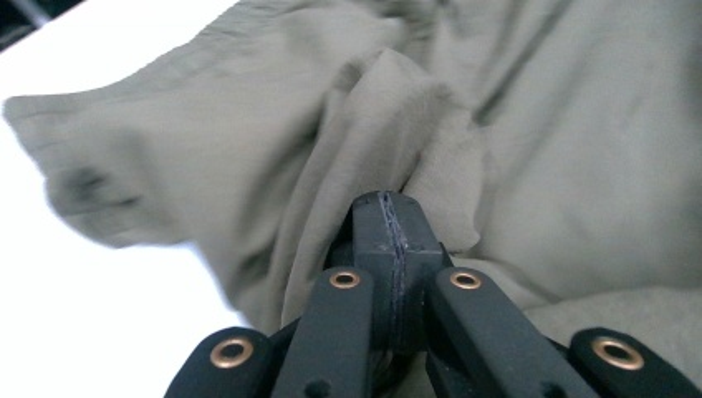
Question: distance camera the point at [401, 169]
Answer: It's roughly 14.0 centimetres from the lens.

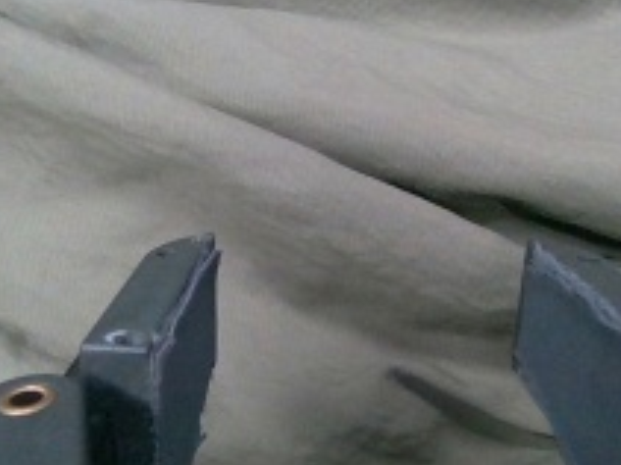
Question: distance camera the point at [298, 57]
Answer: It's roughly 15.3 centimetres from the lens.

